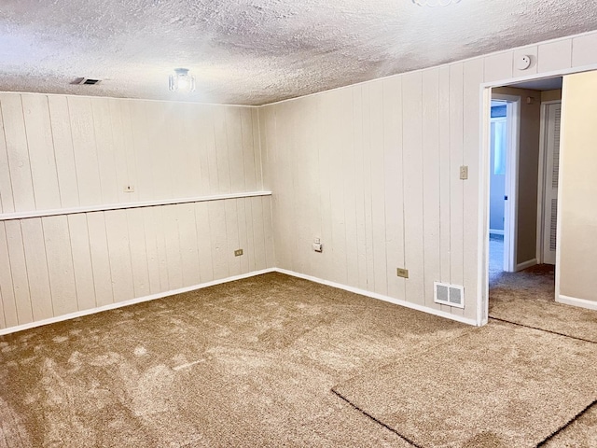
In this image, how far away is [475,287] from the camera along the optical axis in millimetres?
3693

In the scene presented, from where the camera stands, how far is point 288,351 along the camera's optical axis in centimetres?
337

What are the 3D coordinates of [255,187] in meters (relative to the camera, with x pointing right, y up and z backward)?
(-0.58, 0.49, -5.83)

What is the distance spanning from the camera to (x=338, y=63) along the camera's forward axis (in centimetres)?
340

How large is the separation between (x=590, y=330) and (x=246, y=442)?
2.90m

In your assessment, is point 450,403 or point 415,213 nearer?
point 450,403

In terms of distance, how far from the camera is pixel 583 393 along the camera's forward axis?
8.50 ft

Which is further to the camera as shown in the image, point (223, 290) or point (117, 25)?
point (223, 290)

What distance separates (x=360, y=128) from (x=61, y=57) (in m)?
2.72

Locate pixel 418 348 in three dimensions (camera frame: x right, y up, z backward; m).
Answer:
(0.91, -0.94, -3.31)

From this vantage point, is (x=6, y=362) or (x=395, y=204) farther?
(x=395, y=204)

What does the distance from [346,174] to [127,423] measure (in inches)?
124

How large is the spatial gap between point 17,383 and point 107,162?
2.32m

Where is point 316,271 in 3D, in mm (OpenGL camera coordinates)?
(222, -574, -5336)

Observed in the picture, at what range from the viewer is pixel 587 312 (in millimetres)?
3973

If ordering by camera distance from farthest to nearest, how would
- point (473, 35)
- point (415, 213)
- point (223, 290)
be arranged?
point (223, 290) → point (415, 213) → point (473, 35)

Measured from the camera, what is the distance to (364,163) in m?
4.50

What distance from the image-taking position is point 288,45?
279cm

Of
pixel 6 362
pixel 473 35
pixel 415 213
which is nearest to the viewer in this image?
pixel 473 35

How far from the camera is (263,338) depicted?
144 inches

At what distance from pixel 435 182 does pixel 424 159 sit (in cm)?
23

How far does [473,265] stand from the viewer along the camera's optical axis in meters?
3.69

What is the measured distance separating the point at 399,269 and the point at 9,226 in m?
3.70
